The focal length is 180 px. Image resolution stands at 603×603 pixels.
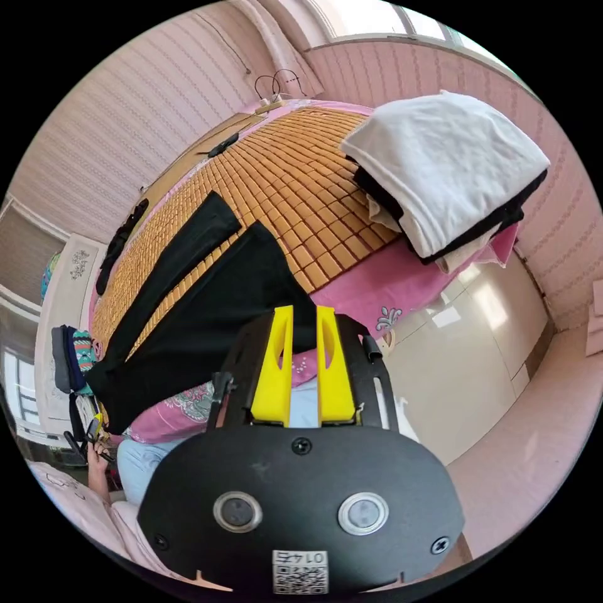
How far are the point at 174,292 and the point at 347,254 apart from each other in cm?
34.5

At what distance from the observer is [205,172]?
0.468 m

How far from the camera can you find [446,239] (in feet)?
0.391

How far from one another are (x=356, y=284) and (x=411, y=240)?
0.264ft

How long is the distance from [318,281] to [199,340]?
0.210 metres

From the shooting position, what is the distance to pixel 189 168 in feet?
1.915

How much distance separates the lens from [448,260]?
6.08 inches

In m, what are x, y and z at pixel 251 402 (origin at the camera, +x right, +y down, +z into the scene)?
(-0.019, 0.037, 0.060)

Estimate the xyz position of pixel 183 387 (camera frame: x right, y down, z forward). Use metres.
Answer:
(-0.208, 0.142, 0.249)

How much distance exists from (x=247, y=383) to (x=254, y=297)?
0.186 m

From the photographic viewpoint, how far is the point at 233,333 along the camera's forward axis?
24.1 centimetres

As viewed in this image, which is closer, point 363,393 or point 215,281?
point 363,393

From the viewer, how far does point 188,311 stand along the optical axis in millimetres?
280

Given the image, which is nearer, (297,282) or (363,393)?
(363,393)

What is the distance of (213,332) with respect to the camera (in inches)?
9.89

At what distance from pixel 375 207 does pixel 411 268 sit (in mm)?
90

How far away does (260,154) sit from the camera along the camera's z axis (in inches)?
14.42

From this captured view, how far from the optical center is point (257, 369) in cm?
7.3

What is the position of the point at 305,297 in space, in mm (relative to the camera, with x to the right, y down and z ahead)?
(4, -11, 217)

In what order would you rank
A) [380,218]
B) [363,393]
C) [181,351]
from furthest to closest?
[181,351] > [380,218] > [363,393]

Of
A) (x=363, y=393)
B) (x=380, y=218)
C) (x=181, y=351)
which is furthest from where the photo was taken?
(x=181, y=351)

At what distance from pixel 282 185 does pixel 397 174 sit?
0.232 m
